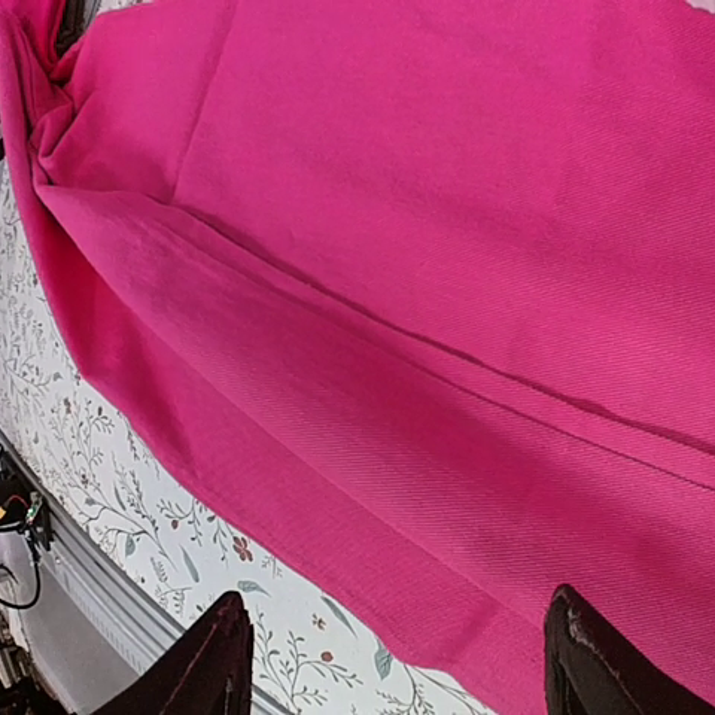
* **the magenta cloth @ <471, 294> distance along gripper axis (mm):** 133
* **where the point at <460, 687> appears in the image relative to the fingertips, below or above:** below
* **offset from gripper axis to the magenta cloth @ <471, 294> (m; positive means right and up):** 0.03, 0.02
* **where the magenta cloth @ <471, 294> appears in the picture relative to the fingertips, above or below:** above
